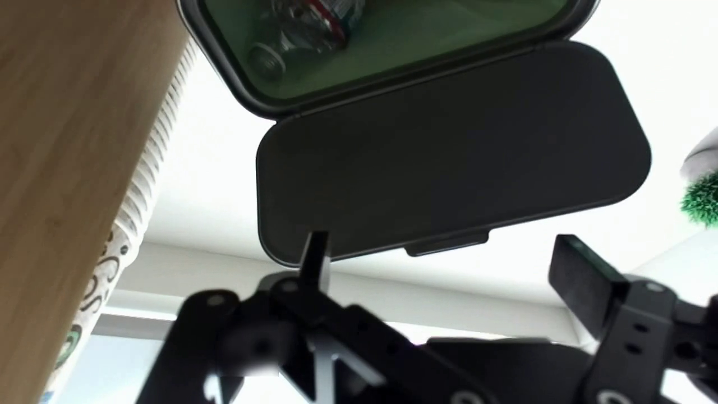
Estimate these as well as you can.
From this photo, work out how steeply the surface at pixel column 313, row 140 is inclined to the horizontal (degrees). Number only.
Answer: 84
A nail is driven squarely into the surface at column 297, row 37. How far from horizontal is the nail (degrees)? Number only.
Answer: 72
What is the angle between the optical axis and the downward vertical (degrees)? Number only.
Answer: 53
